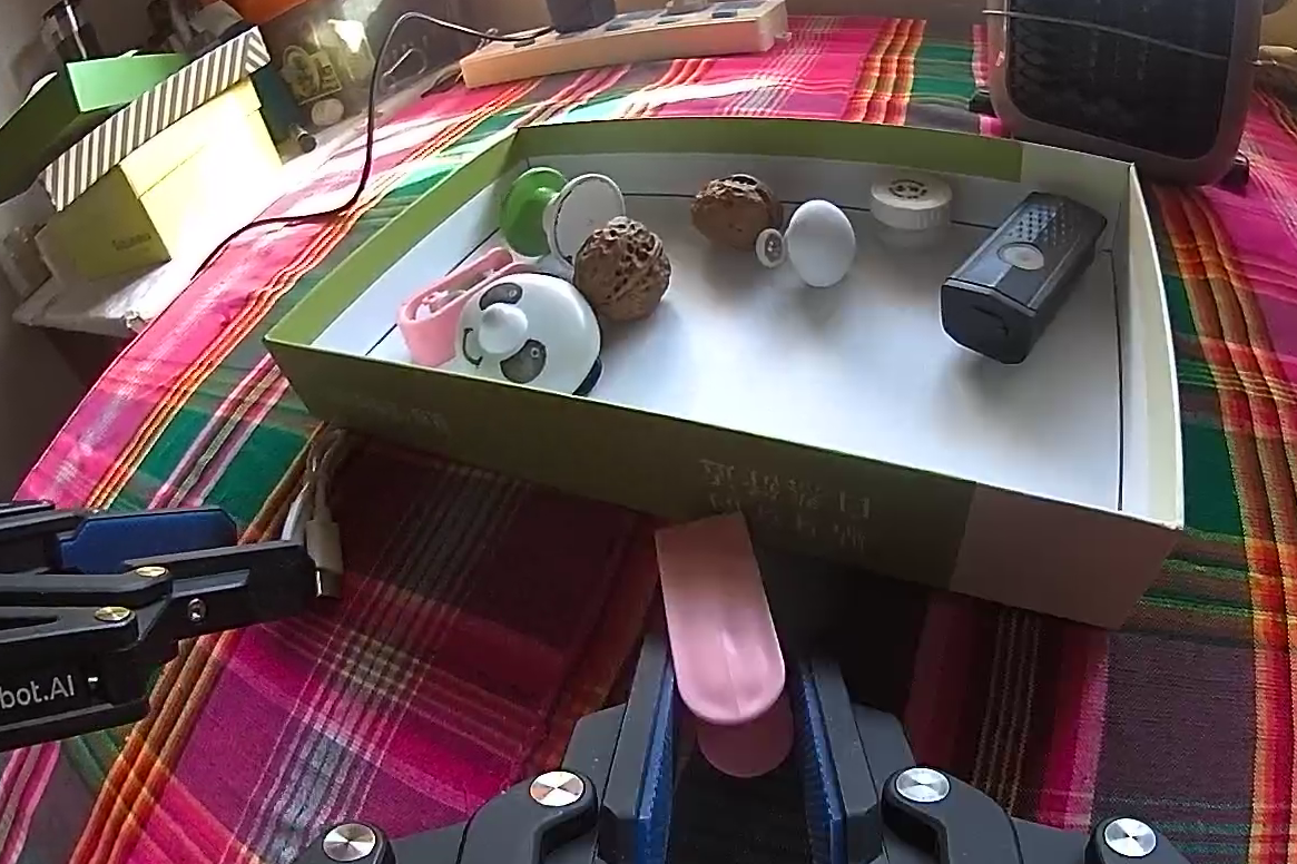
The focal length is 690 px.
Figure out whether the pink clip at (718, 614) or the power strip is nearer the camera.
the pink clip
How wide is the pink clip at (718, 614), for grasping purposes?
17 mm
